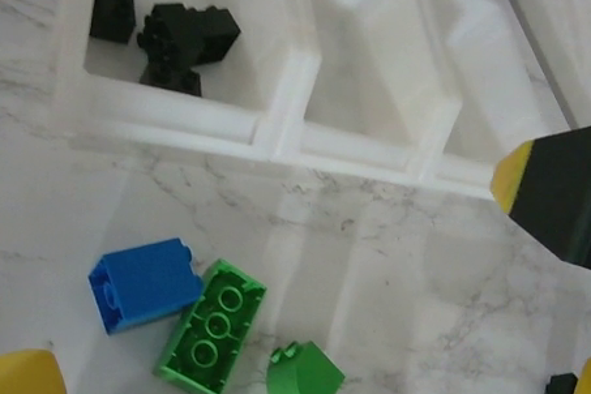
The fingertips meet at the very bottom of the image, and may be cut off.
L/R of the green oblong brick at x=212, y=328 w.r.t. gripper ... left
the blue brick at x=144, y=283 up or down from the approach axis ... down
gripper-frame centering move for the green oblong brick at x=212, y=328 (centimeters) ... left: 5.6, down: 10.4
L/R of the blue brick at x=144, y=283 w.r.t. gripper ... left
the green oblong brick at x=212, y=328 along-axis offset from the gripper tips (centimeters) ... 13.2
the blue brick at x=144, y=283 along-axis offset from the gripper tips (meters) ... 0.118
